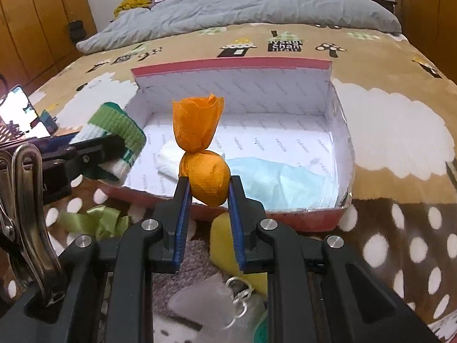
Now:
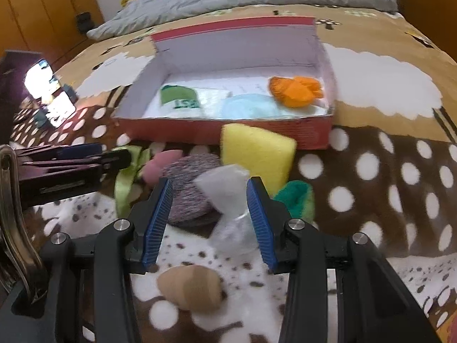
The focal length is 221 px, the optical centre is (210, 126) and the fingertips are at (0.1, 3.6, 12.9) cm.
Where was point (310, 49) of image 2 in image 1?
[321, 96]
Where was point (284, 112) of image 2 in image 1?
[288, 189]
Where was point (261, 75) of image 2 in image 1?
[260, 125]
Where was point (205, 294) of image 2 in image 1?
out of view
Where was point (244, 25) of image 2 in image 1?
[244, 65]
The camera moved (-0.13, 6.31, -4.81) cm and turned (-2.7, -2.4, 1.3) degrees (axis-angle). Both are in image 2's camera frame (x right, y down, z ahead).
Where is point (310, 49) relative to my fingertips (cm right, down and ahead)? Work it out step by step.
In image 1: (321, 96)
Lens distortion: too large to triangulate
Estimated depth ≈ 29.2 cm
Right of the camera ≈ 14.9 cm
Down from the camera ≈ -11.6 cm
Offset = (right, down, depth) − fingertips = (14.9, -11.6, 29.2) − (0.1, 3.6, 12.9) = (14.8, -15.2, 16.3) cm
Between the fingers? no
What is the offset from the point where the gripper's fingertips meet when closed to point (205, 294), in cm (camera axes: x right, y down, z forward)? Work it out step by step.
In image 1: out of view, so can't triangulate
Estimated depth ≈ 12.4 cm
Right of the camera ≈ -0.4 cm
Down from the camera ≈ 12.0 cm
Offset = (right, down, depth) − fingertips = (-0.4, 12.0, 12.4) − (0.1, 3.6, 12.9) = (-0.5, 8.4, -0.5) cm
Between the fingers? no
